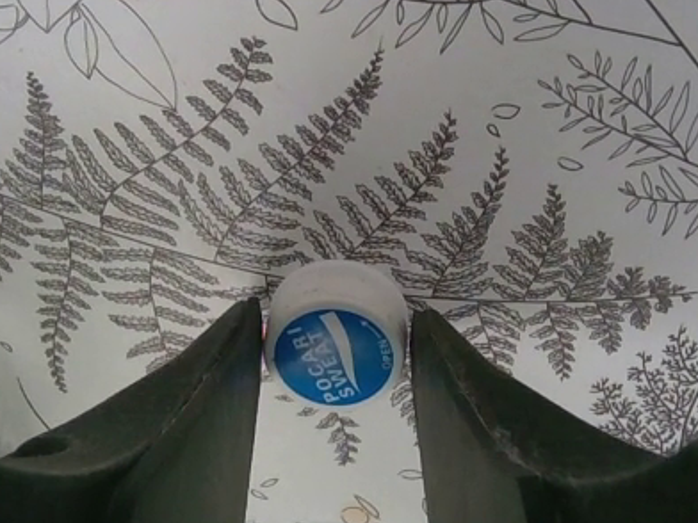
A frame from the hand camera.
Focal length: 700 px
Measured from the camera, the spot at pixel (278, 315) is 13.8 centimetres away.
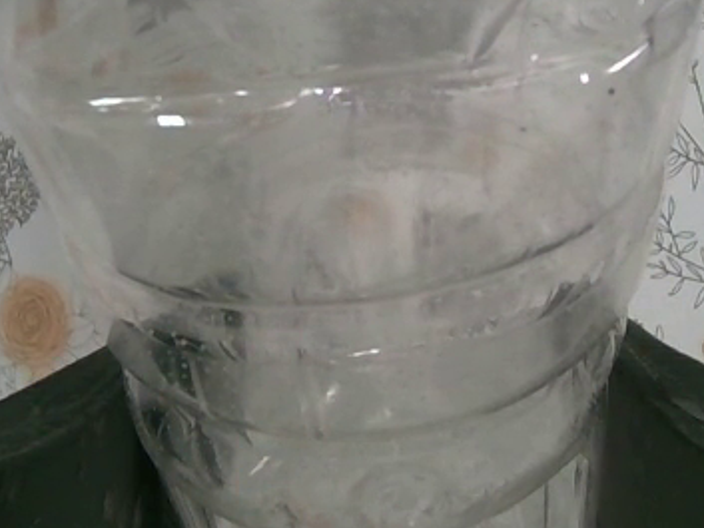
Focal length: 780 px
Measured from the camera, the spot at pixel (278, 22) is 29.3 centimetres away.
